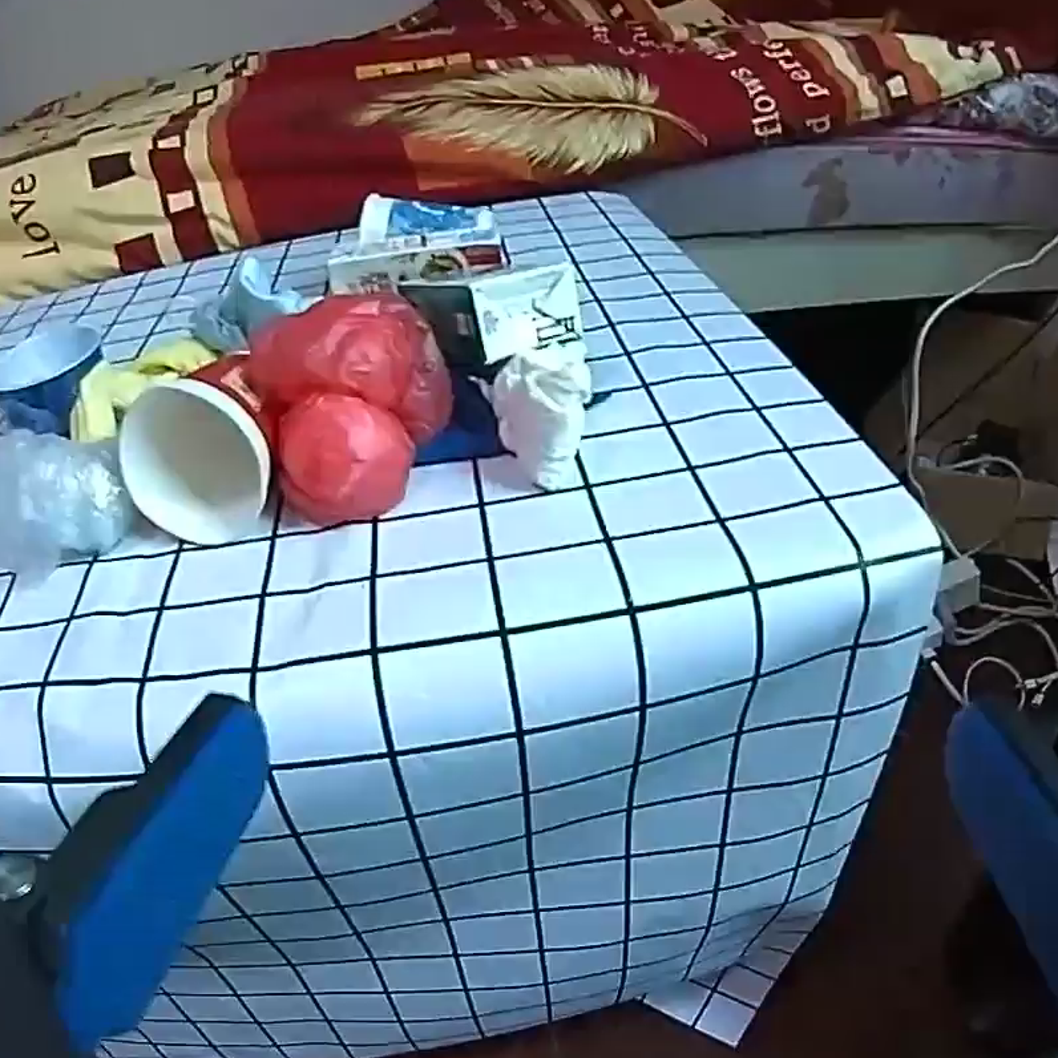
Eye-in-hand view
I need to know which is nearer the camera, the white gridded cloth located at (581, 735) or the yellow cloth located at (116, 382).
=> The white gridded cloth is closer.
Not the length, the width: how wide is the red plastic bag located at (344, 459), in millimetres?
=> Best guess: 59 mm.
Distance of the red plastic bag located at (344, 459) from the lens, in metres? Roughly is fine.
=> Roughly 0.32 m from the viewpoint.
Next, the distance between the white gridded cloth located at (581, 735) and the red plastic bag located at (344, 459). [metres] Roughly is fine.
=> They're about 0.15 m apart.
